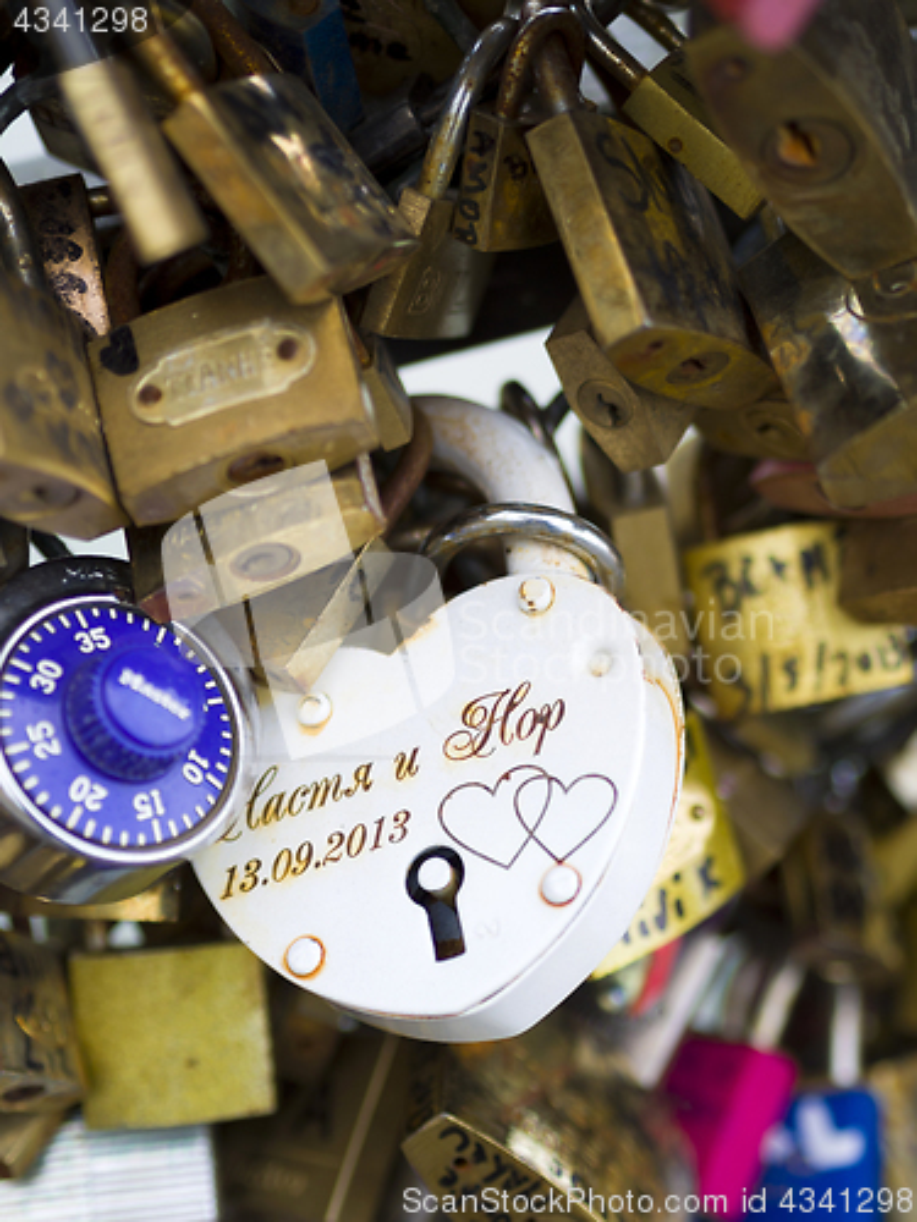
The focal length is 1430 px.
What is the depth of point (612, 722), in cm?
21.0
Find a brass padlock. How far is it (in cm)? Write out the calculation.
Location: (644, 250)
Edge pixels: (531, 20), (727, 406)
Size in pixels = √((727 - 531)² + (406 - 20)²) = 433 px
Actual size ≈ 6.2 cm
Depth = focal length · actual size / size in pixels = 1430 · 6.2 / 433 = 20.5 cm
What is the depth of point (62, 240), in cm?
22.0
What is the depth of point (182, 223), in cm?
17.2
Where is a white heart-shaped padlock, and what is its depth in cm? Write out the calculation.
Location: (463, 800)
Edge pixels: (331, 1000), (600, 536)
Size in pixels = √((600 - 331)² + (1000 - 536)²) = 536 px
Actual size ≈ 8.0 cm
Depth = focal length · actual size / size in pixels = 1430 · 8.0 / 536 = 21.3 cm
